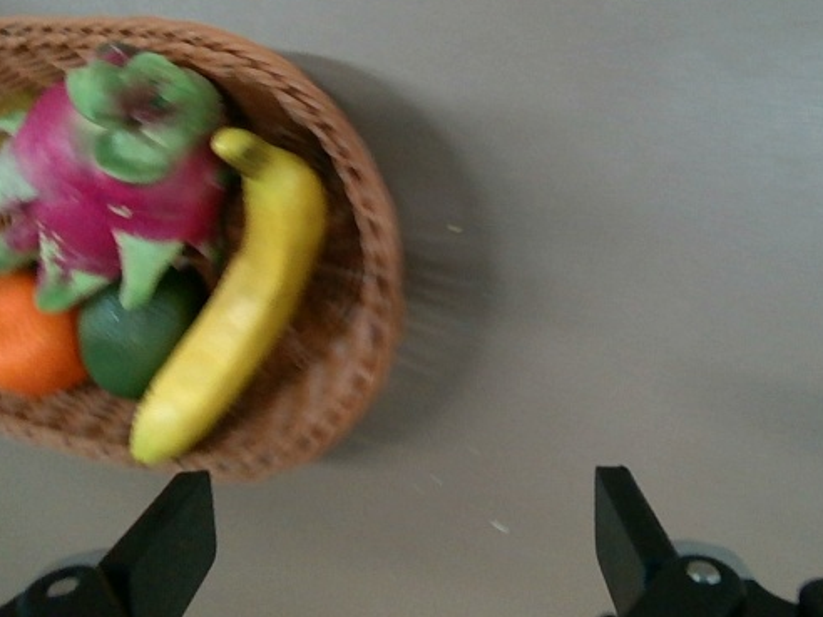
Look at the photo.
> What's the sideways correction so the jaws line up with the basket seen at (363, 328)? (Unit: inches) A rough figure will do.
Roughly 1 inch to the left.
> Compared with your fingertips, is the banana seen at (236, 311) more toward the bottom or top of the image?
The banana seen at (236, 311) is closer to the top edge than the fingertips.
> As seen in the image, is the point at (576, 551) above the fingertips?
No.
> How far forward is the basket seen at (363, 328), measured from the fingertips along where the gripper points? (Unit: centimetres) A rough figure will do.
About 15 centimetres along the axis.
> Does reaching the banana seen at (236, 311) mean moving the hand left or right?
Hmm, left.
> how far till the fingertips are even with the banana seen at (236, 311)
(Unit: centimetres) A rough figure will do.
Close to 17 centimetres.
